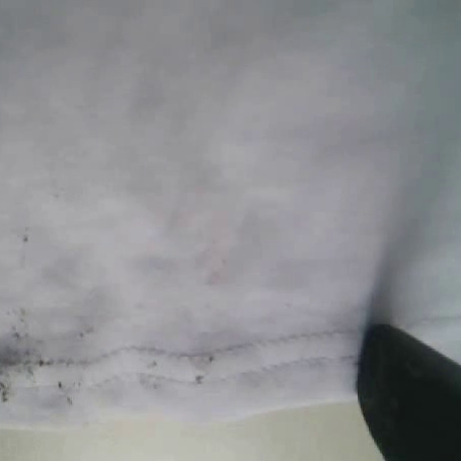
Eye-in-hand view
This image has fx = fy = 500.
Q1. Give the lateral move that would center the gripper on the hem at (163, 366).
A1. 0.001m left

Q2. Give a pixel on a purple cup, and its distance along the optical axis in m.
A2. I don't see any purple cup in this image.

